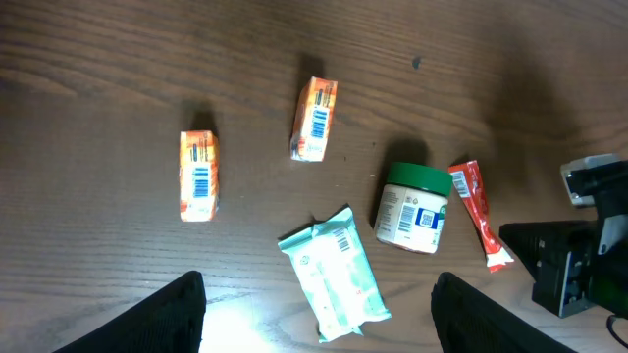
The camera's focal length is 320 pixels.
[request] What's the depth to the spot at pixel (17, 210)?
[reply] About 26.7 centimeters from the camera.
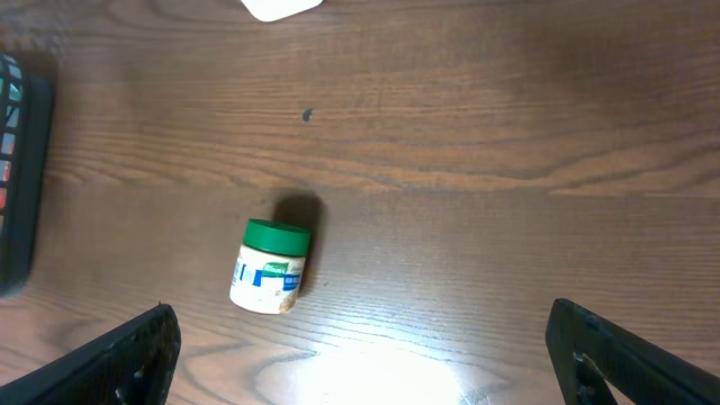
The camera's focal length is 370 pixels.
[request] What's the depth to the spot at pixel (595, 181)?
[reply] About 33.2 centimeters from the camera.
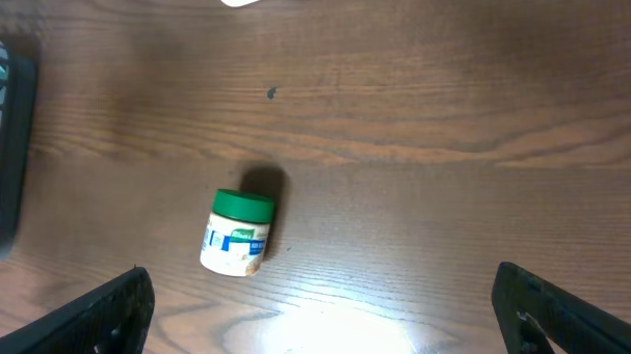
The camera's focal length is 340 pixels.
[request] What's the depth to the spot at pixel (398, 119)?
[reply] About 37.2 centimeters from the camera.
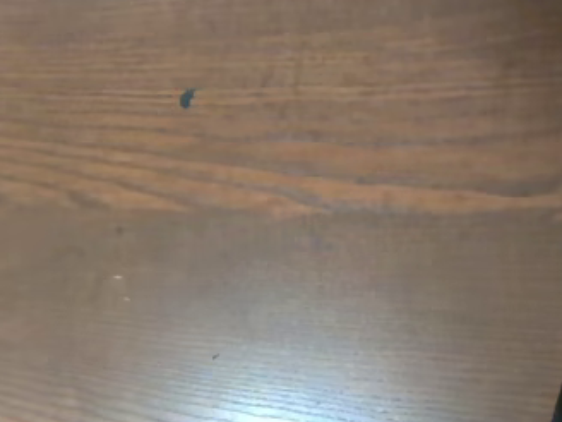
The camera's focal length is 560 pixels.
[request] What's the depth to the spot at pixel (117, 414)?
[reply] About 40.7 centimeters from the camera.
